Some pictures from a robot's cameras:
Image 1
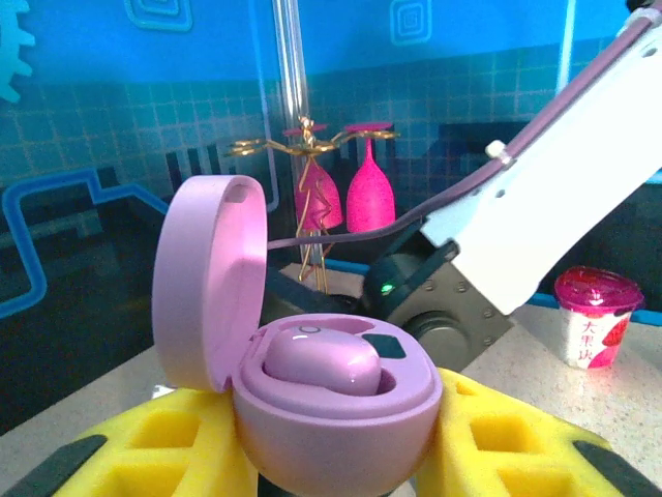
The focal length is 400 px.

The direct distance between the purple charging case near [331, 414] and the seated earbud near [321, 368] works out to 0.9 cm.
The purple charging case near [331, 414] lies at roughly 5.9 cm from the camera.
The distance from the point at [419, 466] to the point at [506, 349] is 56.1 cm.
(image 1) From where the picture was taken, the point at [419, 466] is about 6.9 cm away.
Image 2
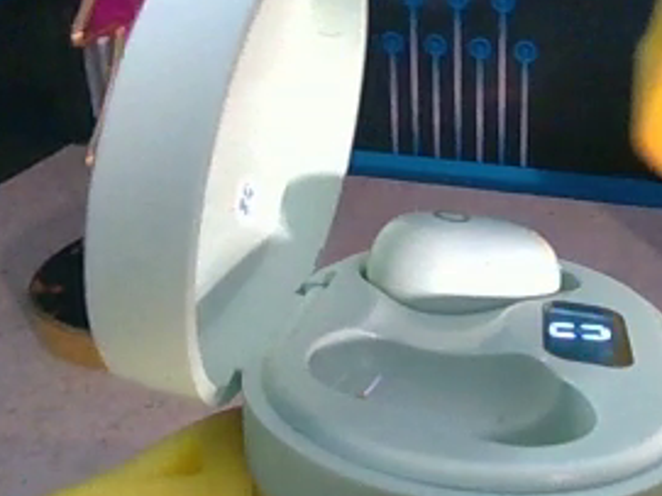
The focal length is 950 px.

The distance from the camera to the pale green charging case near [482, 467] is 6.7 cm.
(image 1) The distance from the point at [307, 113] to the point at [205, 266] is 86.4 cm.
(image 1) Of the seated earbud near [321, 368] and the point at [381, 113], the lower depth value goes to the seated earbud near [321, 368].
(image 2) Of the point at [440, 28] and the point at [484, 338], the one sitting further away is the point at [440, 28].
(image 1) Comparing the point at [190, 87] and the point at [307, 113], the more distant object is the point at [307, 113].
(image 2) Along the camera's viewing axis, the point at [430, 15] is 73.2 cm out.
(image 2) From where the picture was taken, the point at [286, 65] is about 9.7 cm away.
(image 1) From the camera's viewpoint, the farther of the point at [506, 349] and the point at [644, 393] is the point at [506, 349].
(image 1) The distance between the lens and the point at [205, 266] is 5.6 cm.
